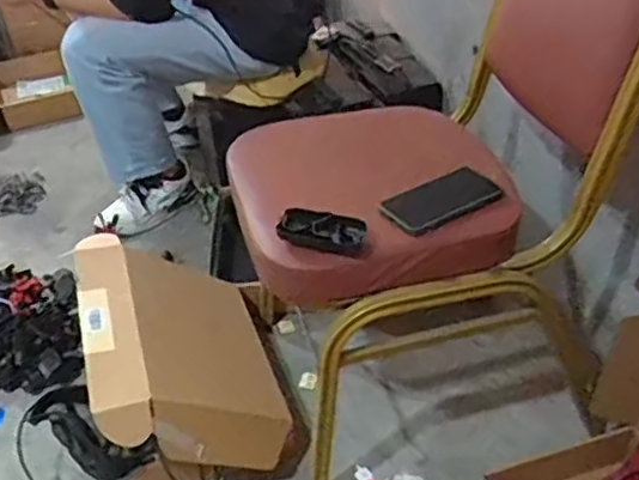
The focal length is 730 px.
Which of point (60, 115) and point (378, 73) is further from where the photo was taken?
point (60, 115)

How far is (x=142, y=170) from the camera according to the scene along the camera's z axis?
1.733 meters

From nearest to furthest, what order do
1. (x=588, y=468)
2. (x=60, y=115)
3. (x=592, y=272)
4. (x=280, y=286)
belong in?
1. (x=280, y=286)
2. (x=588, y=468)
3. (x=592, y=272)
4. (x=60, y=115)

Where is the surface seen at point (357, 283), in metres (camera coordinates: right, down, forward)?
(0.048, 0.055, 0.934)

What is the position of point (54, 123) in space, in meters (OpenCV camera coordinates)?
(-0.812, -0.356, 2.243)

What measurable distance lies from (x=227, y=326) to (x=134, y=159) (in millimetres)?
556

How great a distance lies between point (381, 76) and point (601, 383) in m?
0.950

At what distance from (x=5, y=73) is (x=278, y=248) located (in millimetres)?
2063

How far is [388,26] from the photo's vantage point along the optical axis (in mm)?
2140

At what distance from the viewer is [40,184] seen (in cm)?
194.9

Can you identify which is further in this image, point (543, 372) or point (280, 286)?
point (543, 372)

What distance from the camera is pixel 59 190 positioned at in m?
1.980

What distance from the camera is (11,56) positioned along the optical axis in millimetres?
2623

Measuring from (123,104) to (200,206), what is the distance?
351 mm

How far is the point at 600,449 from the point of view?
1135 millimetres

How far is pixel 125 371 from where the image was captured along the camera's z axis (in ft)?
3.553

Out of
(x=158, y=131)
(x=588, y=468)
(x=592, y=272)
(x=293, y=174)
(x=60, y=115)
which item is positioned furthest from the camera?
(x=60, y=115)

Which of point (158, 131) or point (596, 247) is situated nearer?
point (596, 247)

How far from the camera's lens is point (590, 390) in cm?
116.5

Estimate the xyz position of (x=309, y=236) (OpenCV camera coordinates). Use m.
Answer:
(-0.013, -0.005, 0.929)

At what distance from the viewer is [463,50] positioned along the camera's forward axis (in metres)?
1.669

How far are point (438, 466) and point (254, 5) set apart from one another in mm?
1010

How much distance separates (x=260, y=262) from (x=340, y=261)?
0.114m
